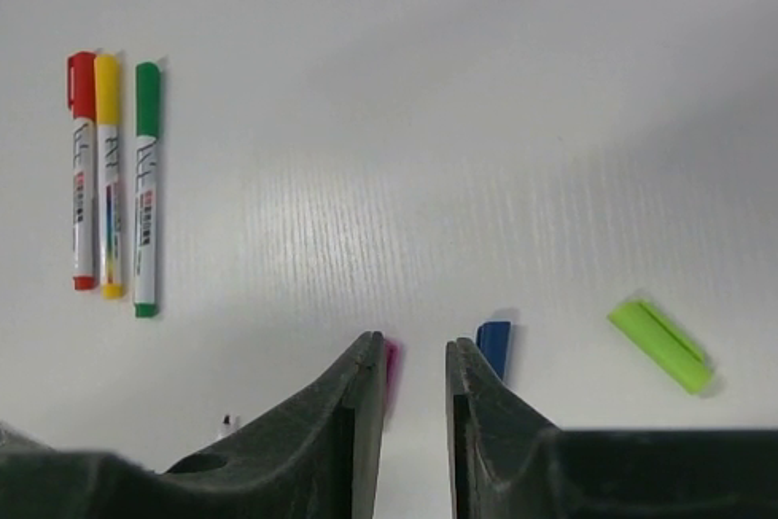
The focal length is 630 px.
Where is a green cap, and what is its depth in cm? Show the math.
Location: (147, 74)
Edges: (147, 62), (147, 136)
Span in pixels = 136 - 62 = 74 px
True span ≈ 4.1 cm
Depth = focal length × true span / span in pixels = 630 × 4.1 / 74 = 34.9 cm
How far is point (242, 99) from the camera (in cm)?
32.6
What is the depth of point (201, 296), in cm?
32.4
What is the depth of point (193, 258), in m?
0.328
